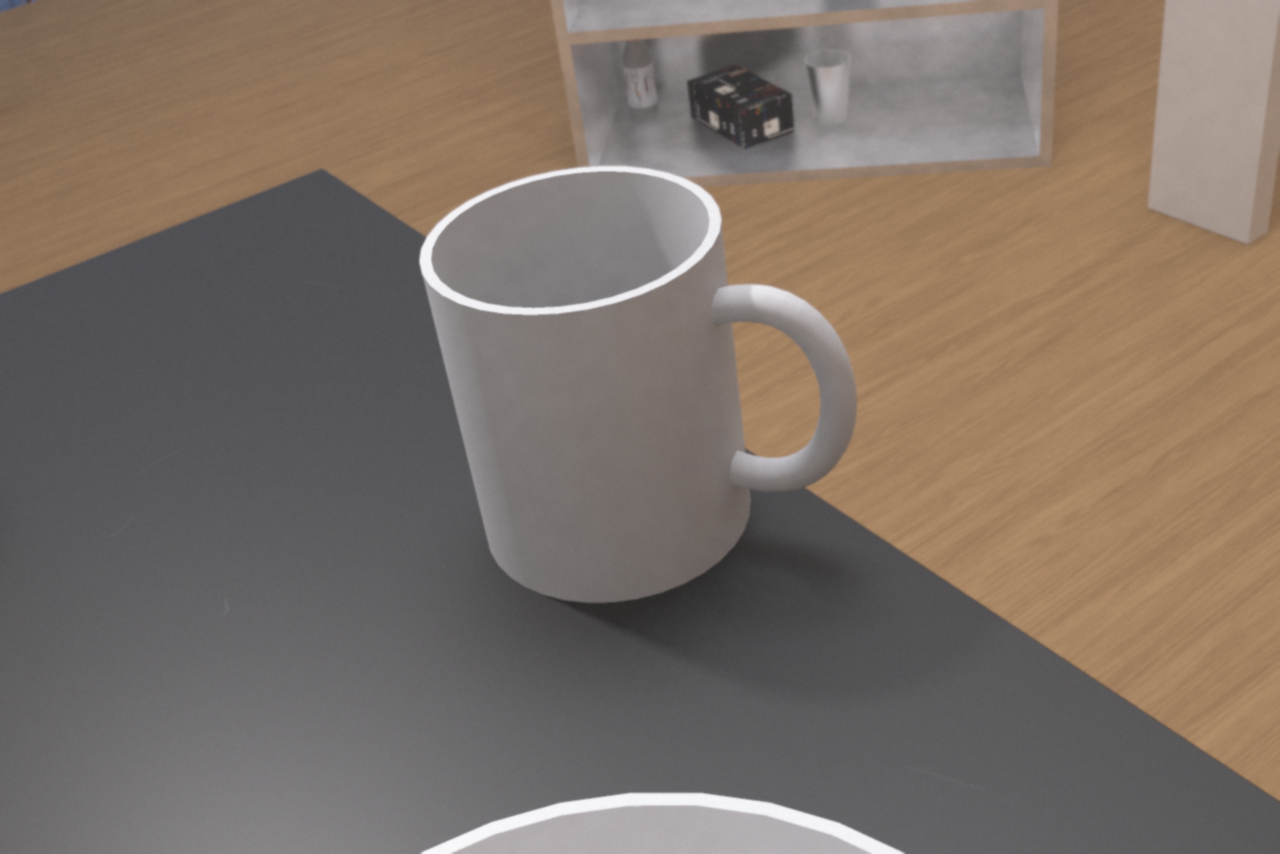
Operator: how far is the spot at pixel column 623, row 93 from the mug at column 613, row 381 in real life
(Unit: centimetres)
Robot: 210.5 cm.
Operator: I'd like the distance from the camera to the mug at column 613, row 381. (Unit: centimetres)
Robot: 37.2 cm.
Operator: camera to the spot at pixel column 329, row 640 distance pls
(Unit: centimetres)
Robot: 41.7 cm.
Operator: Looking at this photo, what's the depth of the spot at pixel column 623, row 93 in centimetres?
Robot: 240.6 cm.
